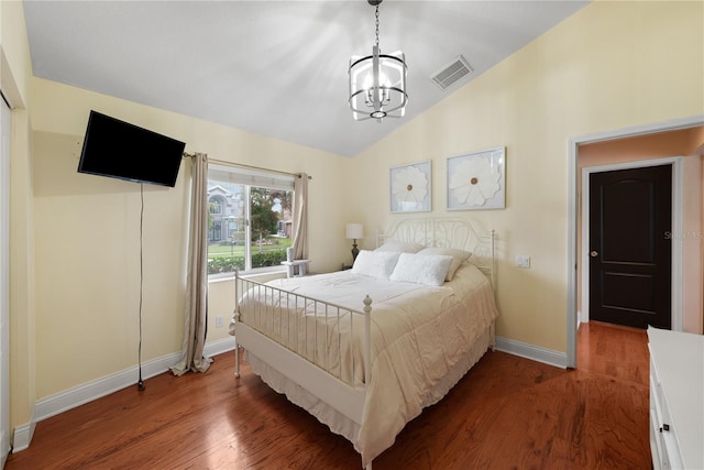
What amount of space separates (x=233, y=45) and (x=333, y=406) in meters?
2.70

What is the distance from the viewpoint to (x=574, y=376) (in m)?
2.60

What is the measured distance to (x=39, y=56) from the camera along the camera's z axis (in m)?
2.01

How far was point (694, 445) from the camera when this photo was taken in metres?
0.76

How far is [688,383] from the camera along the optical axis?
103 cm

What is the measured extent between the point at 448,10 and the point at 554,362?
10.8 feet

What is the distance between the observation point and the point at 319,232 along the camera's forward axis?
4168 mm

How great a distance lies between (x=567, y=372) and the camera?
267 cm

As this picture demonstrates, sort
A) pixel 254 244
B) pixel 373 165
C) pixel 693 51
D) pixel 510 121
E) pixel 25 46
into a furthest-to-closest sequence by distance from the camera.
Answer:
pixel 373 165 > pixel 254 244 > pixel 510 121 > pixel 693 51 > pixel 25 46

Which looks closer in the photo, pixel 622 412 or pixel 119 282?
pixel 622 412

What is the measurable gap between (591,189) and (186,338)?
5.12m

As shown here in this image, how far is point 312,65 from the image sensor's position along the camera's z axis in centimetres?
270

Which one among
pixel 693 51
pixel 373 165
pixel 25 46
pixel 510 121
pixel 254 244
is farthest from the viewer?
pixel 373 165

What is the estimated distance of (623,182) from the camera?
363 centimetres

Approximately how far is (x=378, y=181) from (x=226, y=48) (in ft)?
8.19

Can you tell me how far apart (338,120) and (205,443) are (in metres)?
3.36

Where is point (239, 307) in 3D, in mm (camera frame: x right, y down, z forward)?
(-1011, 651, 2617)

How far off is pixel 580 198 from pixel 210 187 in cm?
460

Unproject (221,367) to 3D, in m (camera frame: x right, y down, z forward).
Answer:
(-1.29, 1.31, 2.89)

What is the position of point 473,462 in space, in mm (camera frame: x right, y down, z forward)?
(698, 1307, 1676)

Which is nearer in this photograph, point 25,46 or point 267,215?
point 25,46

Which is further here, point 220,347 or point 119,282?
point 220,347

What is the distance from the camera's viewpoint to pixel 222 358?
308cm
